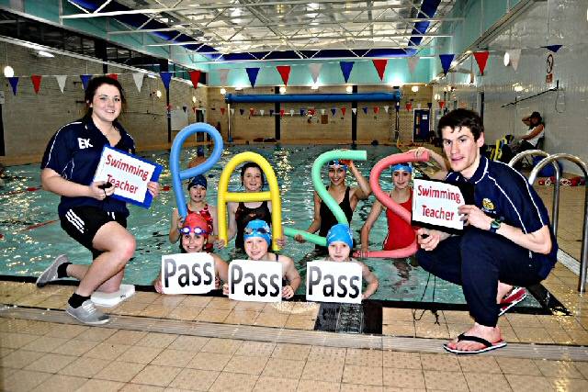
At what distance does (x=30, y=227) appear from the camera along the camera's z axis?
692cm

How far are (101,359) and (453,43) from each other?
2248cm

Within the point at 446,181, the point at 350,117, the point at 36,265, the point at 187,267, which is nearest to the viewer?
the point at 446,181

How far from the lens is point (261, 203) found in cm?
466

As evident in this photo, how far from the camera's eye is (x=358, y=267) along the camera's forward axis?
3287 mm

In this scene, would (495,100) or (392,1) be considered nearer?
(495,100)

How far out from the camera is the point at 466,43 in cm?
1847

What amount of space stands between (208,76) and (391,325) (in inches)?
1292

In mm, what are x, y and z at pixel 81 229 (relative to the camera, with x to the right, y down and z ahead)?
(-1363, 218, 3010)

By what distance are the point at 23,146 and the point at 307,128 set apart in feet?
66.5

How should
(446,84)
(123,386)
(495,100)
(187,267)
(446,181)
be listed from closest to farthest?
1. (123,386)
2. (446,181)
3. (187,267)
4. (495,100)
5. (446,84)

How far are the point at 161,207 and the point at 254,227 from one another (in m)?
5.59

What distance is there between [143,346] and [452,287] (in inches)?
121

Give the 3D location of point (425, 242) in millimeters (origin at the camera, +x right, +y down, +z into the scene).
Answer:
(794, 282, 2828)

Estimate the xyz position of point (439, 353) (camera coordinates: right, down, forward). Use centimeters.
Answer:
(80, 87, 258)

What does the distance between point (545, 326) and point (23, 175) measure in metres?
12.7

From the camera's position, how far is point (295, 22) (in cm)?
2219

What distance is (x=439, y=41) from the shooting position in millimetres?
26625

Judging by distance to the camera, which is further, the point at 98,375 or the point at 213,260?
the point at 213,260

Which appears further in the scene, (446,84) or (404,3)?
(446,84)

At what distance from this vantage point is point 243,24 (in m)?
22.3

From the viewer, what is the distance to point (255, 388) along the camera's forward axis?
2.24 m

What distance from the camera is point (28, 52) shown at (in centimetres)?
1617
